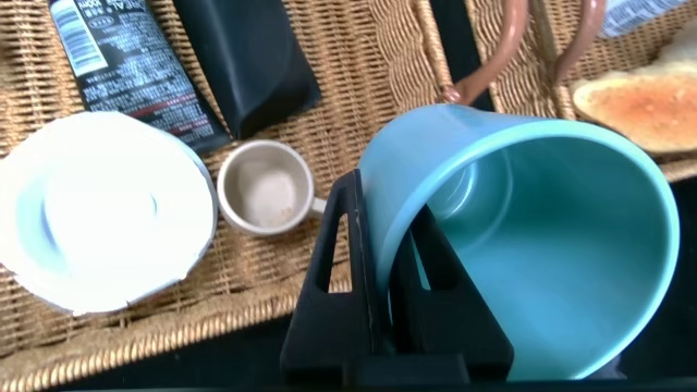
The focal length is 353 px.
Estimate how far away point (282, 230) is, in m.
0.20
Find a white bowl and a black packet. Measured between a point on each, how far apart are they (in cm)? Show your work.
White bowl: at (104, 213), depth ≈ 19.2 cm
Black packet: at (129, 66), depth ≈ 20.2 cm
Difference across the image ≈ 8.5 cm
Depth difference = 20.2 - 19.2 = 1.0 cm
Total distance = √(difference across the image² + depth difference²) = √(8.5² + 1.0²) = 8.6 cm
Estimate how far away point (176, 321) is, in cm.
18.6
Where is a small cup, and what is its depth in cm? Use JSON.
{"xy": [262, 187], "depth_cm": 23.3}
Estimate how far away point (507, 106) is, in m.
0.30
